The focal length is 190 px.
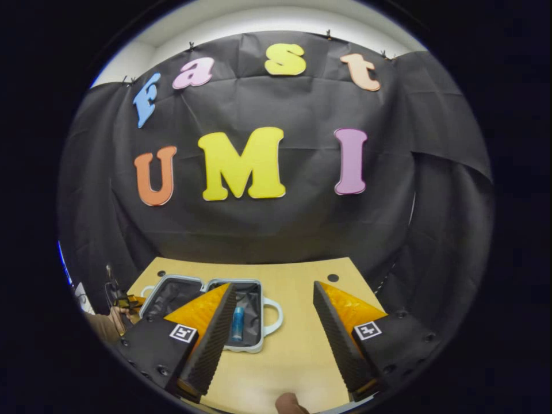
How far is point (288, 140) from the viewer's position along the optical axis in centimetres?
75.3

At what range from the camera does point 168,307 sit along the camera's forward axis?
1.744 ft

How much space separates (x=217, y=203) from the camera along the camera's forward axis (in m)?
0.82

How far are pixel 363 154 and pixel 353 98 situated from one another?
1.051 ft

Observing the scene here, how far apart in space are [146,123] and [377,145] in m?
1.18

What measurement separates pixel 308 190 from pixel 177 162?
625 mm

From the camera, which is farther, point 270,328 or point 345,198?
point 345,198

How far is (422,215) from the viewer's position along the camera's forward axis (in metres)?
0.82

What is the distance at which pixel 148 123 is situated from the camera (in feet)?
2.44

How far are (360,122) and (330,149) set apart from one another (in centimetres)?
22.6

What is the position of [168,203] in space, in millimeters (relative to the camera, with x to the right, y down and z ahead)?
(-542, -31, 846)

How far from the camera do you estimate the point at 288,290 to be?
0.71m

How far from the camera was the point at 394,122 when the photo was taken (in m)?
0.76

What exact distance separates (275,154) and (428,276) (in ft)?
3.59

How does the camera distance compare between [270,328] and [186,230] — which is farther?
[186,230]

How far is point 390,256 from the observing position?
93.6cm

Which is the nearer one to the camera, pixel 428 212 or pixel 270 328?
pixel 270 328

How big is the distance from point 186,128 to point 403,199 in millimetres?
1165

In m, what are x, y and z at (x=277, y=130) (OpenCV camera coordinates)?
(0.008, -0.370, 0.741)

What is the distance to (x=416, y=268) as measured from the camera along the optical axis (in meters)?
0.83

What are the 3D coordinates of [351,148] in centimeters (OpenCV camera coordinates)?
(33.3, -30.3, 75.7)
